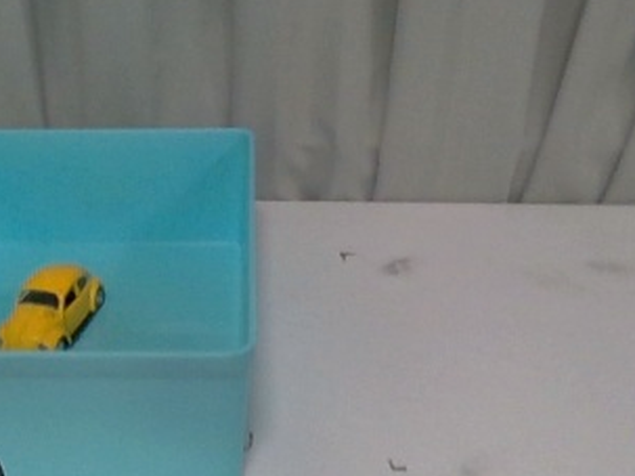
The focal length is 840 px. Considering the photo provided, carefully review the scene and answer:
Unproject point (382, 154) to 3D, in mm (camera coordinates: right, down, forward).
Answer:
(53, -69, 713)

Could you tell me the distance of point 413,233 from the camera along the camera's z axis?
75.4 cm

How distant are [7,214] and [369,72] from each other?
319mm

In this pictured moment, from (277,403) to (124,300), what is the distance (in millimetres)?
163

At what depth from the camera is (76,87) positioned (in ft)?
2.234

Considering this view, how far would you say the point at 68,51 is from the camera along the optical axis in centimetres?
66.9

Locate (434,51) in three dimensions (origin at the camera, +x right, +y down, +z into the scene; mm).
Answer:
(91, -145, 673)

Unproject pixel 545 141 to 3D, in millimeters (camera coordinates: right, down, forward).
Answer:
(189, -79, 718)

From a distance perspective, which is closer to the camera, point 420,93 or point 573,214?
point 420,93

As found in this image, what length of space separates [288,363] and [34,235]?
0.265m

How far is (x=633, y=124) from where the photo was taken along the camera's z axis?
0.715 m

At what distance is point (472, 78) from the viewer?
68.4cm

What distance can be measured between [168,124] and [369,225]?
203mm

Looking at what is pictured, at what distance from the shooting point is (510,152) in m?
0.713

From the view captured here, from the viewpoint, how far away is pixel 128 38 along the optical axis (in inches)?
26.06

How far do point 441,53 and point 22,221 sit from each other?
0.365 metres

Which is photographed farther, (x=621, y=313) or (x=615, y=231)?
(x=615, y=231)

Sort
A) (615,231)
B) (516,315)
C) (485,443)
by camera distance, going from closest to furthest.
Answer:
(485,443), (516,315), (615,231)

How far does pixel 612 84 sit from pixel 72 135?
43.6 cm

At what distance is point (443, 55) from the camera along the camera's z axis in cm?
67.5

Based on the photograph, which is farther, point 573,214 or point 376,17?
point 573,214

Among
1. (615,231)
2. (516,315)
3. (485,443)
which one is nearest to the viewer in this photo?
(485,443)

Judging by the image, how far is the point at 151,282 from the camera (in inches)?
25.13
